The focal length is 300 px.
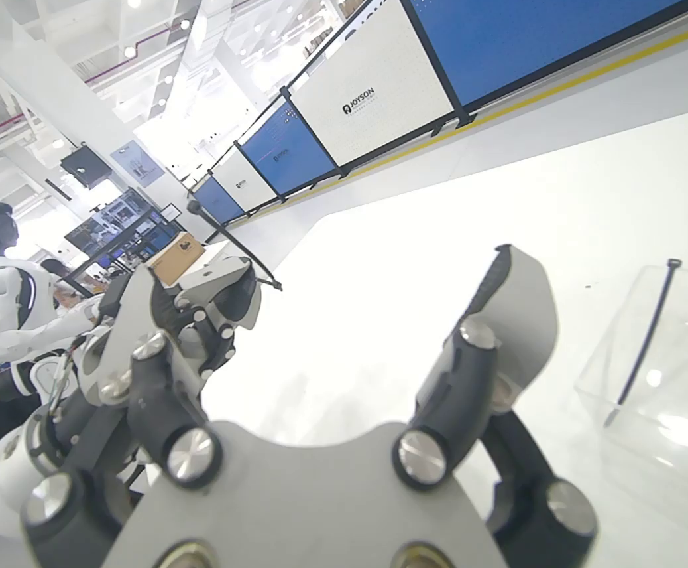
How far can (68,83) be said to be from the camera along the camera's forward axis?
3.070 metres

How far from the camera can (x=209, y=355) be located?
0.210 metres

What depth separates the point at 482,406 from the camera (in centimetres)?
7.3

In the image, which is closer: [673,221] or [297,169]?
[673,221]

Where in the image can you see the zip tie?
(241, 246)

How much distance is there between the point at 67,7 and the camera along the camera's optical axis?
292.1cm

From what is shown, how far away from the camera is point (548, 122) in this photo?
57.35 inches

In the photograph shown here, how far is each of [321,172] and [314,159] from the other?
0.531 feet

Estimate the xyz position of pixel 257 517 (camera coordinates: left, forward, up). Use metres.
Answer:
(0.015, 0.054, -0.038)

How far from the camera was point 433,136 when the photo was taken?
7.396 feet

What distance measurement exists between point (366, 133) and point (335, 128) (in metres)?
0.328

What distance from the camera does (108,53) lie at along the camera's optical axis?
3.788m

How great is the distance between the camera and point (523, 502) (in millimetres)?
71

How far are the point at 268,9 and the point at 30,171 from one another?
450.2 cm

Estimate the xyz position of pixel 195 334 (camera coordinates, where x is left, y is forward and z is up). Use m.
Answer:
(0.101, 0.202, -0.032)

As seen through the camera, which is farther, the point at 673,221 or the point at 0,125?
the point at 0,125

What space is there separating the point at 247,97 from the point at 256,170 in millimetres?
2283

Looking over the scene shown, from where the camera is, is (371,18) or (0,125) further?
(0,125)
